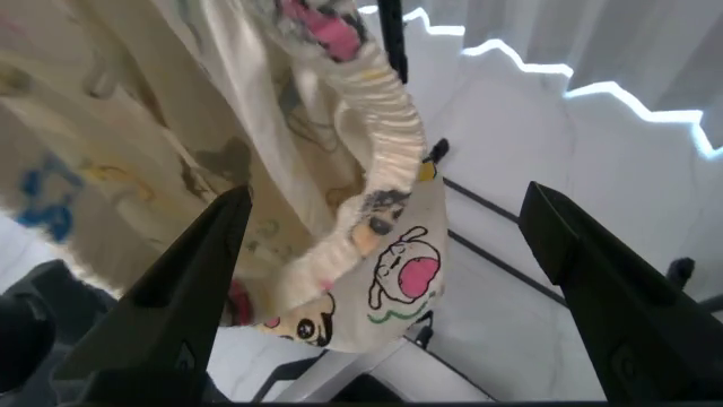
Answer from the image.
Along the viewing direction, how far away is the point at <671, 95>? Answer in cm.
109.8 cm.
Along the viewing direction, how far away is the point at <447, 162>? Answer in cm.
118.3 cm.
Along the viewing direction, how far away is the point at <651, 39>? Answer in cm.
105.0 cm.
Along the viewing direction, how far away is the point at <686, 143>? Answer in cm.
105.1 cm.
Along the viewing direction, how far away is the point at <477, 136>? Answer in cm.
120.6 cm.
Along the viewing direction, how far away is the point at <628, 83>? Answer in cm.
116.6 cm.
